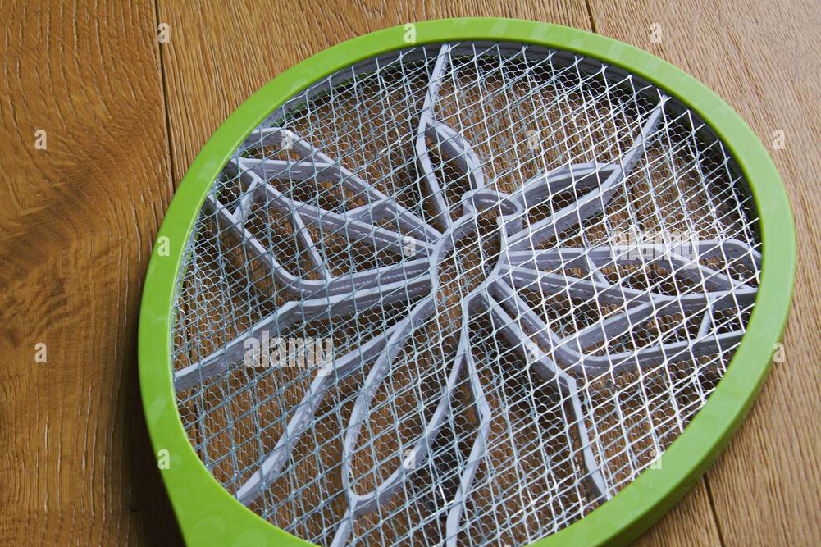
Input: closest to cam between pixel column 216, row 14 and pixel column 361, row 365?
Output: pixel column 361, row 365
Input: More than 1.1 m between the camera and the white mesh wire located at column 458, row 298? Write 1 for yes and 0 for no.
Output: 0
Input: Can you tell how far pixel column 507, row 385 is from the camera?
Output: approximately 0.504 m
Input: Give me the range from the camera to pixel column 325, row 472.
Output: approximately 0.489 m
